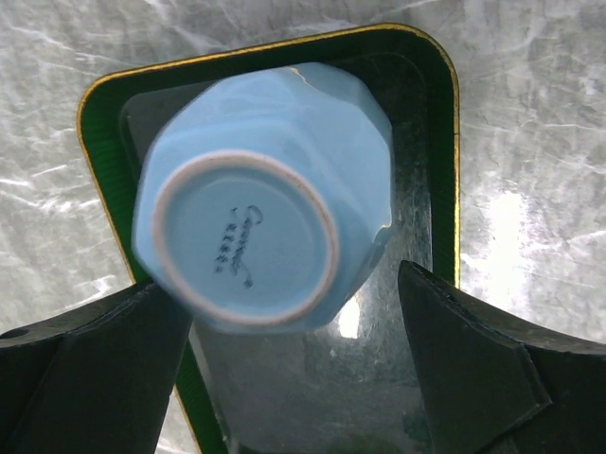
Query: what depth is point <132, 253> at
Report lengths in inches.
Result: ~8.5 in.
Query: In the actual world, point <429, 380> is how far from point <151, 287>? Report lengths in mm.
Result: ~89 mm.
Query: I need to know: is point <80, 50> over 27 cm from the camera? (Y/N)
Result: N.
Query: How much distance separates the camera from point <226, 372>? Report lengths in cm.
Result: ~26.6 cm.
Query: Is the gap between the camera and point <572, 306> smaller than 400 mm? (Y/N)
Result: Y.
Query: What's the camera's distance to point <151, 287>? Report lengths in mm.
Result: ~112 mm.
